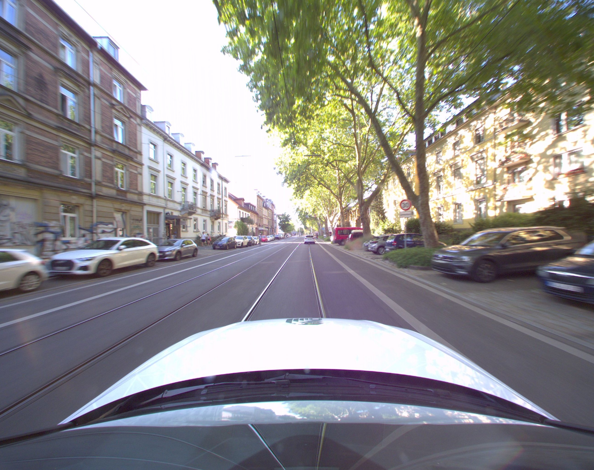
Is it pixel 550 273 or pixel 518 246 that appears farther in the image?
pixel 518 246

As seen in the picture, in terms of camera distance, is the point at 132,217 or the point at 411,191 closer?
the point at 411,191

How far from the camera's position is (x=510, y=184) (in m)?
17.3

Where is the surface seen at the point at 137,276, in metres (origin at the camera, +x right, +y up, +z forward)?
(-6.87, -1.79, 9.34)

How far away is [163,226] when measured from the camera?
23.5 m

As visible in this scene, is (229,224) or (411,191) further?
(229,224)

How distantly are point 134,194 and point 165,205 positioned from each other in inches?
177

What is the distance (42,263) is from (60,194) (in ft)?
30.4

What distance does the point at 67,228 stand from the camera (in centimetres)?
1658

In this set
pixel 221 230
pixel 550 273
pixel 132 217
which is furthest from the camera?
pixel 221 230

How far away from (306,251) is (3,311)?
16.0 m

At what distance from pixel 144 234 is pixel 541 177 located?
32425 millimetres

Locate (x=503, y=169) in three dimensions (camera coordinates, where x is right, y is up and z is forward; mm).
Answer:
(17276, 5421, 19017)

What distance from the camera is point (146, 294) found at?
6.11 metres

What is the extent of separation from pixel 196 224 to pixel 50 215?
18411 millimetres

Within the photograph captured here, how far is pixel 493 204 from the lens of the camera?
20062 millimetres

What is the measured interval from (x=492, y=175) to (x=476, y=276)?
18.8 m

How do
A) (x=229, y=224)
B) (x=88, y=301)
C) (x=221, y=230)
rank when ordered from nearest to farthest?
(x=88, y=301)
(x=221, y=230)
(x=229, y=224)

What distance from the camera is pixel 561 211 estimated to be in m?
11.2

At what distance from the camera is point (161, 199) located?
2329 cm

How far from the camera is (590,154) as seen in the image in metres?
13.3

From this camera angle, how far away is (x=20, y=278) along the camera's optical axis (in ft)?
22.1

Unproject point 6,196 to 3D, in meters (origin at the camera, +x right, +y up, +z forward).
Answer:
(-15.08, 1.90, 11.36)
